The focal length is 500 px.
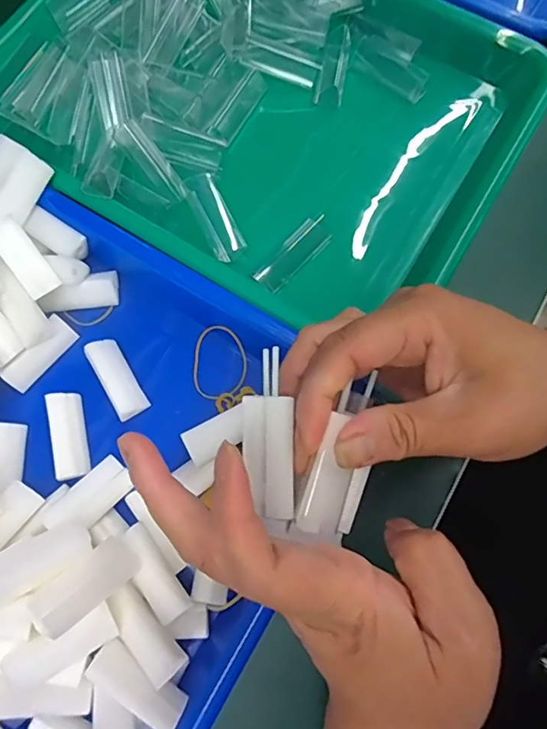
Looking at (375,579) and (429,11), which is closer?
(375,579)

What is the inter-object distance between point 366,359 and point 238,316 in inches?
4.16

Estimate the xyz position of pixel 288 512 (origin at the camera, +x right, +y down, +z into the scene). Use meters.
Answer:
(0.005, 0.055, 0.191)

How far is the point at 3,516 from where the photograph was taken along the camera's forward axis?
0.244m

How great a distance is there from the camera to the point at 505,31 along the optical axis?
0.324 metres

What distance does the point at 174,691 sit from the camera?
23.1 cm

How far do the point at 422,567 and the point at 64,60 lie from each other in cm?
36.1

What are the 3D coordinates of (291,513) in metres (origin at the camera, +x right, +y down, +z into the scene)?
(0.006, 0.055, 0.191)

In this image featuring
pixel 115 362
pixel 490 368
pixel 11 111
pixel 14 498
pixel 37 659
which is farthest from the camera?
pixel 11 111

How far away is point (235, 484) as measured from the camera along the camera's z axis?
153mm

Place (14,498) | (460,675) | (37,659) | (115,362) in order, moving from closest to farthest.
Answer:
1. (460,675)
2. (37,659)
3. (14,498)
4. (115,362)

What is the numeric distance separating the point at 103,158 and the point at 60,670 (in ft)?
0.908

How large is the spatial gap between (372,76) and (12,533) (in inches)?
14.16

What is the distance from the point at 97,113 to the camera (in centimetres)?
31.2

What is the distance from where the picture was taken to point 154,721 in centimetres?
21.9

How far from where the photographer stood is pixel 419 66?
344 millimetres

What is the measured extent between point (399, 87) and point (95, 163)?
21.2cm

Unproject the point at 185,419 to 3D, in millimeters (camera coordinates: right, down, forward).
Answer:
(-50, 31, 280)

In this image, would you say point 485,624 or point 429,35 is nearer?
point 485,624

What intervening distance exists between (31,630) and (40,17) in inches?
14.70

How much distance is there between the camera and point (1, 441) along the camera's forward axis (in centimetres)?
26.4

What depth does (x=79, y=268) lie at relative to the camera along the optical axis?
0.912 ft

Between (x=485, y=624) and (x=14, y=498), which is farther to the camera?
(x=14, y=498)
